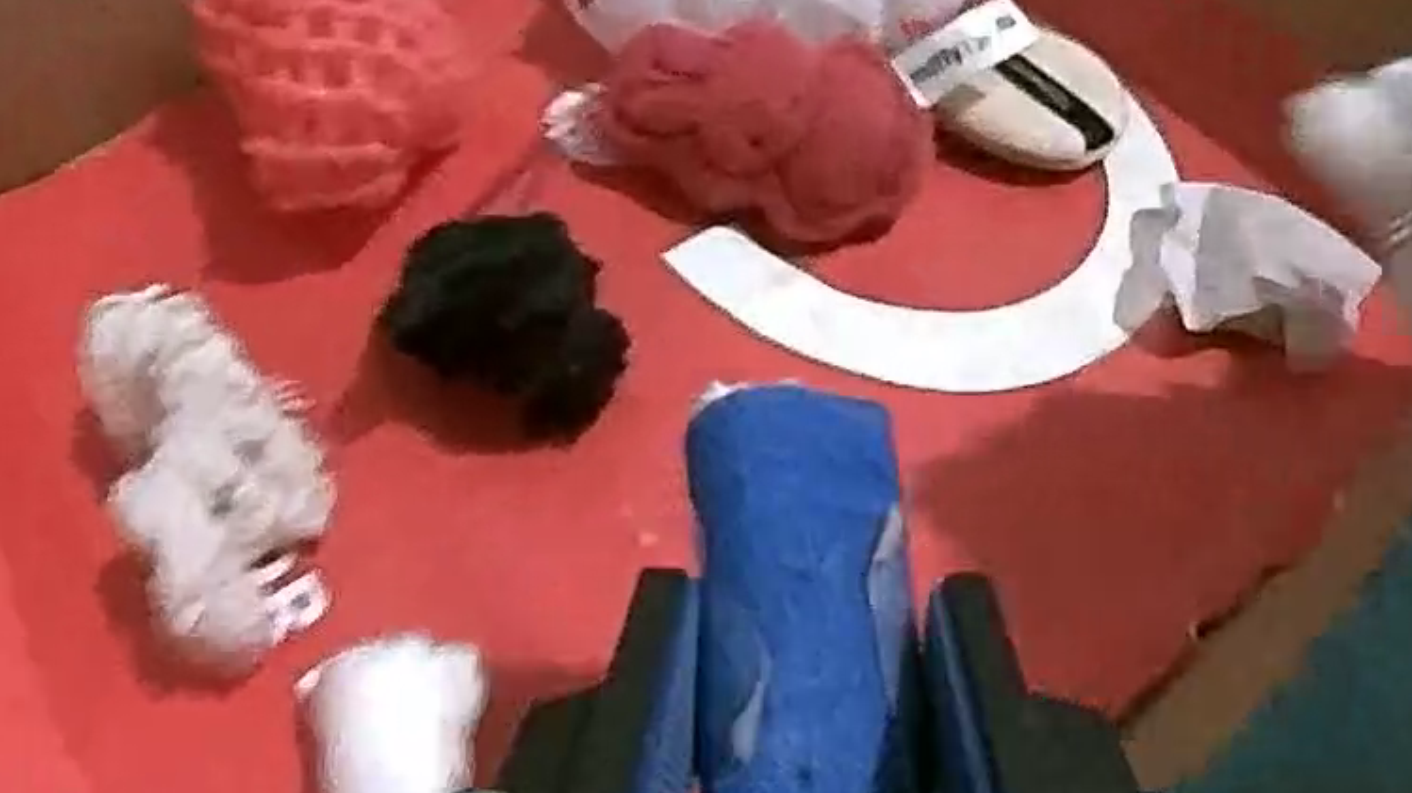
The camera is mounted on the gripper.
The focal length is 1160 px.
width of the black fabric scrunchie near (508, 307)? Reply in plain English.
0.032 m
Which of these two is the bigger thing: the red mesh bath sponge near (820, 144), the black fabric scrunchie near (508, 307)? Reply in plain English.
The red mesh bath sponge is the larger one.
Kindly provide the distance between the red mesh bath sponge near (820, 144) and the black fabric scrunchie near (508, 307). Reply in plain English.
Just about 0.077 m.
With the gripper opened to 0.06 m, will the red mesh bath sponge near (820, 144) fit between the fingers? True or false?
True.
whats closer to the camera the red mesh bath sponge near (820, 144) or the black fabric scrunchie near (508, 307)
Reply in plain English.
I'd say the black fabric scrunchie.
